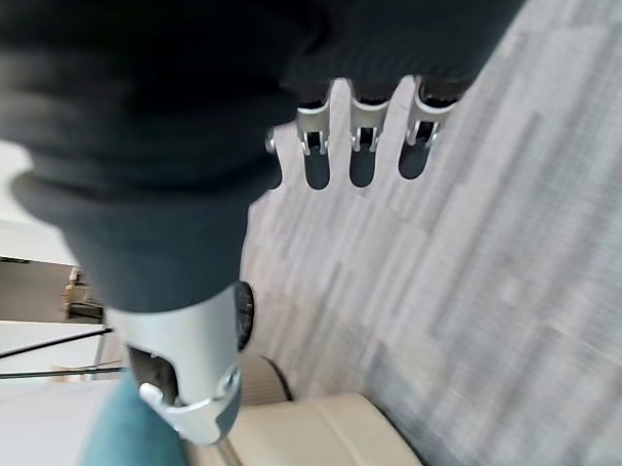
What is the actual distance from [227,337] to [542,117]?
2.432ft

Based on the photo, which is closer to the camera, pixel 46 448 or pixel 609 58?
pixel 609 58

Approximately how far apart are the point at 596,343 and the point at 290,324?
792mm

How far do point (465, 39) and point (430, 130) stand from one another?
8.4 centimetres

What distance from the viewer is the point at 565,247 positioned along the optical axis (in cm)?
55.5

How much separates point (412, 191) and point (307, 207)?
0.41m

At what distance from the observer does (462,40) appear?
64mm

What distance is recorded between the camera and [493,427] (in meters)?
0.58

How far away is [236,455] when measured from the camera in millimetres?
493

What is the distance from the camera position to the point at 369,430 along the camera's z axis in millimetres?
660

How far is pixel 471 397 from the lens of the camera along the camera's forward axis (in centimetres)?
61.7

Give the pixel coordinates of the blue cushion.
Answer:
(125,441)

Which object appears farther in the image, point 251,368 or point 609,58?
point 251,368

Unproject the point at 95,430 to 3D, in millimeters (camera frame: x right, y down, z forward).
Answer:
(-331, 305, 474)

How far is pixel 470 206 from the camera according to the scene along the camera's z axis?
690 mm

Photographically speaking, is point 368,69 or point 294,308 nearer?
point 368,69

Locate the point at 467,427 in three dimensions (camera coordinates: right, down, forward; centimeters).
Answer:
(29.8, 37.1, 61.2)

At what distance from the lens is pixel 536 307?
0.57 m
